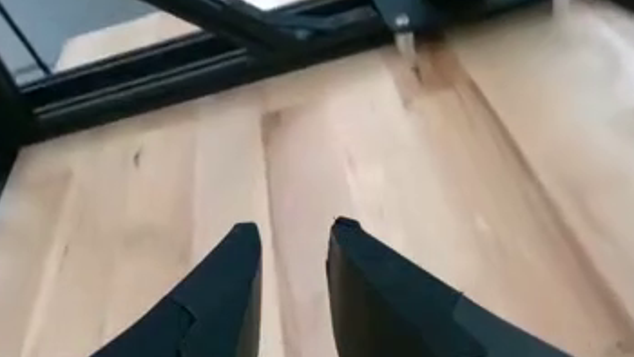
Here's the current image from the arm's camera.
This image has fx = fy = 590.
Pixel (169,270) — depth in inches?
Around 12.5 inches
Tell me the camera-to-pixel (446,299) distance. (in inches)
Around 3.1 inches
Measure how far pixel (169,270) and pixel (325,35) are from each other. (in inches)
Around 8.4 inches
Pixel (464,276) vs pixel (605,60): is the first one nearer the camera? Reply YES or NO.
YES
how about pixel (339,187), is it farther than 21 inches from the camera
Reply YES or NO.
NO
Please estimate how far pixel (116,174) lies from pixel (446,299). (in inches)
Around 13.9 inches
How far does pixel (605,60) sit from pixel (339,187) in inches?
Around 7.1 inches
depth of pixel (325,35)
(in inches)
Around 17.0 inches
